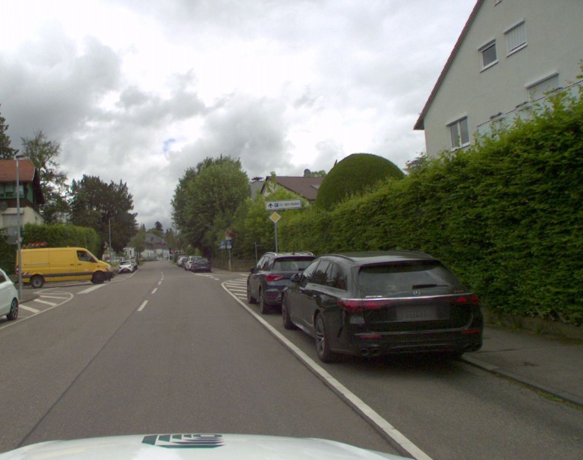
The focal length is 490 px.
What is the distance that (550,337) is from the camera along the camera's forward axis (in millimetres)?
8456

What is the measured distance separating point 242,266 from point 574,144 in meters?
40.2

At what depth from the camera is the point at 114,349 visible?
24.5 ft

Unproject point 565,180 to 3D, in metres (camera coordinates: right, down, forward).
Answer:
(3.54, -0.65, 7.79)

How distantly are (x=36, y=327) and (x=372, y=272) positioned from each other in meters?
7.62

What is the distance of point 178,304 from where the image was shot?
1424 centimetres

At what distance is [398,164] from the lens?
2006cm

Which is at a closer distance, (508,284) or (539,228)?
(539,228)

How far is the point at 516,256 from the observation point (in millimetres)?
8855

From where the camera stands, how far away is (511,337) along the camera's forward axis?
28.3ft

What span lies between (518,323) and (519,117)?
334 cm

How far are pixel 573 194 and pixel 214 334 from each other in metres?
5.84

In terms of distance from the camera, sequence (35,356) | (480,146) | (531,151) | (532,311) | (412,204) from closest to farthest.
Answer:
(35,356)
(531,151)
(532,311)
(480,146)
(412,204)

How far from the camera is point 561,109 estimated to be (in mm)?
7650

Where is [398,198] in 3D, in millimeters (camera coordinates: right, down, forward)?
(2305, -714, 12459)

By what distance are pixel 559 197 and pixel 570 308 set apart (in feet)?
5.08

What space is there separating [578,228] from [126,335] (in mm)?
7203

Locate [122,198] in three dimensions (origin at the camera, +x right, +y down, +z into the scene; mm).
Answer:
(-21542, -3925, 58793)

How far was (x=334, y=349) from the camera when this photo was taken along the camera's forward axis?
268 inches

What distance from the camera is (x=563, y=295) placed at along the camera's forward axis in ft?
26.7

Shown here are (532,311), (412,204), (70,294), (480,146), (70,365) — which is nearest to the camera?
(70,365)

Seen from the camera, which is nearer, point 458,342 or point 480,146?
point 458,342
